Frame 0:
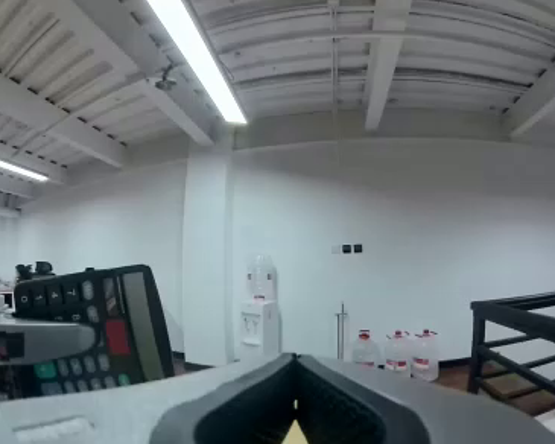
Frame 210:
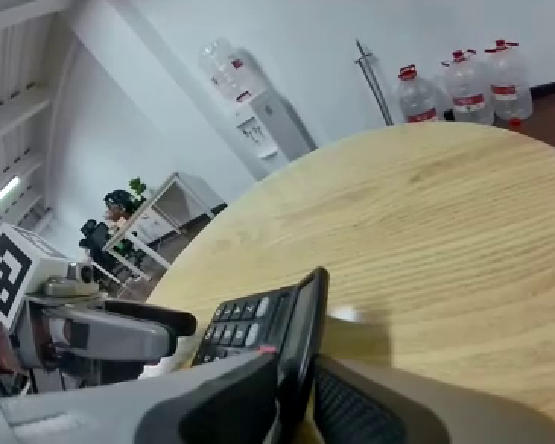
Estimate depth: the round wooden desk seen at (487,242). 0.12 m
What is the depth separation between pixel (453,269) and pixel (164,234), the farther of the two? 3.41 m
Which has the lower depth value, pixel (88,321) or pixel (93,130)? pixel (88,321)
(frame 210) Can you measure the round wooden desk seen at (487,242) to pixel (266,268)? 0.20 m
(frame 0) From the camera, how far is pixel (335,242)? 2.29 m
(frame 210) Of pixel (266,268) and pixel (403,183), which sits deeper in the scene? pixel (266,268)
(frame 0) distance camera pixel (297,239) 2.37 m
